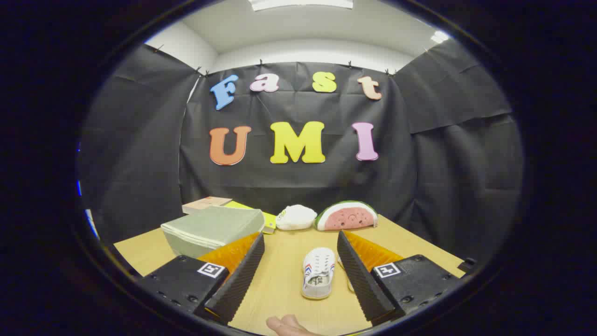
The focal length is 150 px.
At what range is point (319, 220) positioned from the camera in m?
0.634

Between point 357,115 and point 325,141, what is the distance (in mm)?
324

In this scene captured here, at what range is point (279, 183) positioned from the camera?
93.2cm

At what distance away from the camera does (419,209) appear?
0.827 m

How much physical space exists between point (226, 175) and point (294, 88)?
843 millimetres

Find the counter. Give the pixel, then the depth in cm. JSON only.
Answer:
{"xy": [284, 275], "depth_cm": 28.6}

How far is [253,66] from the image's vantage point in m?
0.909

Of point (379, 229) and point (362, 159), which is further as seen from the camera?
point (362, 159)

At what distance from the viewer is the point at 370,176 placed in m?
0.945

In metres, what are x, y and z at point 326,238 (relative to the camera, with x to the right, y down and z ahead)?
(0.094, 0.307, 0.544)

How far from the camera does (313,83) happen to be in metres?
0.927

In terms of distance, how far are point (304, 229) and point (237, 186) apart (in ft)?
1.800

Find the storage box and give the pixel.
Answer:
[212,228]

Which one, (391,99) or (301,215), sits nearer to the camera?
(301,215)

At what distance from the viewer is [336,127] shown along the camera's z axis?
3.087ft

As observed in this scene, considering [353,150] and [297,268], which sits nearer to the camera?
[297,268]

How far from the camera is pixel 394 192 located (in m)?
0.933

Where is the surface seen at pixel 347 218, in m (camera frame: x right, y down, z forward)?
(0.197, 0.238, 0.621)

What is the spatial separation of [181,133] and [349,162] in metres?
1.286
